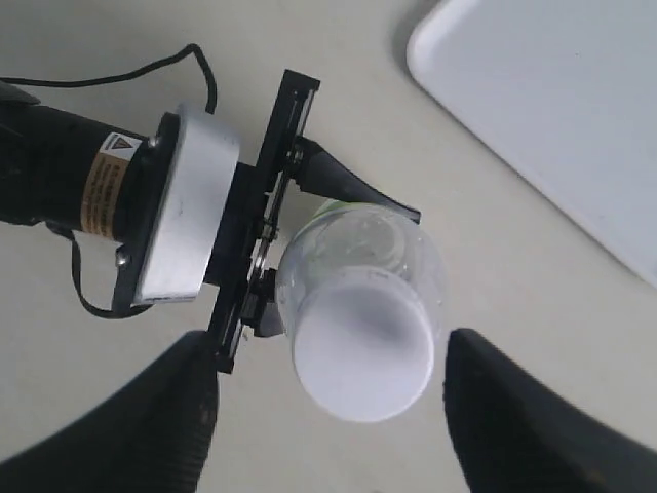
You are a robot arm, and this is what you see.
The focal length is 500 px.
The spot at (51, 197) to the spot at (575, 409), how far?
(A) 18.0 inches
(B) 9.3 inches
Answer:
B
For this photo, is the spot at (102, 425) or the spot at (338, 465) closer to the camera?
(A) the spot at (102, 425)
(B) the spot at (338, 465)
Answer:
A
Tell me if the spot at (504, 92) is beyond 7 inches from the camera.
(A) Yes
(B) No
Answer:
A
Camera distance of the spot at (581, 220)?
(A) 13.8 inches
(B) 29.2 inches
Answer:
A
Which is more close to camera, the spot at (575, 409) or the spot at (647, 47)?
(A) the spot at (575, 409)
(B) the spot at (647, 47)
Answer:
A
depth from camera for the spot at (51, 197)
(A) 6.7 inches
(B) 9.5 inches
Answer:
B
How far is the spot at (581, 220) from the spot at (338, 465)?
(A) 5.6 inches
(B) 15.8 inches
(C) 9.4 inches
(D) 3.4 inches
Answer:
C
